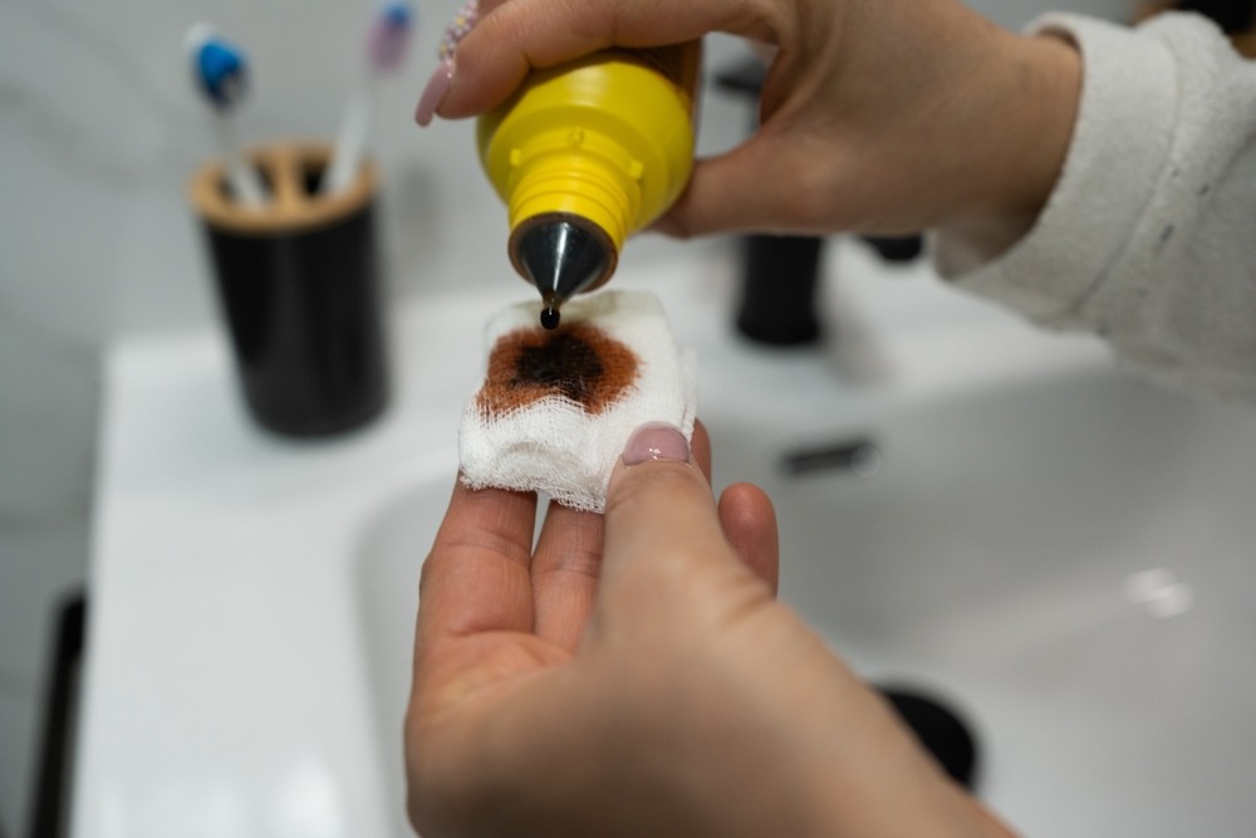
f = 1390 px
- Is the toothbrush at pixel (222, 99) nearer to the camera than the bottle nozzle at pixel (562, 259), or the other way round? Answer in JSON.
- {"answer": "bottle nozzle"}
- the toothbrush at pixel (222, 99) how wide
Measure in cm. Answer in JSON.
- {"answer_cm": 1.1}
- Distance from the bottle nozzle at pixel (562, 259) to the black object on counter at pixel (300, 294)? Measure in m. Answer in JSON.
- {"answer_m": 0.189}
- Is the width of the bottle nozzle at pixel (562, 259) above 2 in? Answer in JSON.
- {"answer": false}
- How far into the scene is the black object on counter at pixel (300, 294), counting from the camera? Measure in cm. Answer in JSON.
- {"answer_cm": 49.3}
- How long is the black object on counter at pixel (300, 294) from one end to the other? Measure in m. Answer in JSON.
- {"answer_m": 0.105}
